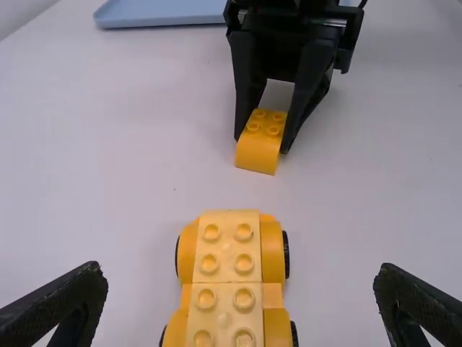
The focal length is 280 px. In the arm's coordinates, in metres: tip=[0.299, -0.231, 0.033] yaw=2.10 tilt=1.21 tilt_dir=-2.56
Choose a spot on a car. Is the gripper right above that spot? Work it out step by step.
Car: at (227, 250)
Spot straight below the gripper: (249, 310)
Offset right in the image ≈ -0.010 m
Offset up in the image ≈ 0.028 m
Image right, in the arm's axes = (cos(yaw), sin(yaw)) = (cos(2.10), sin(2.10)) = (-0.505, 0.863)
Image up, in the arm's axes = (-sin(yaw), cos(yaw)) = (-0.863, -0.505)
Move = offset right · image right + offset up · image up = -0.010 · (-0.505, 0.863) + 0.028 · (-0.863, -0.505) = (-0.019, -0.023) m
New position = tip + move = (0.299, -0.231) + (-0.019, -0.023) = (0.280, -0.254) m
Distance to move = √((-0.019)² + (-0.023)²) = 0.030 m
Lined up (within 0.02 m)? 0.030 ≥ 0.02, so no
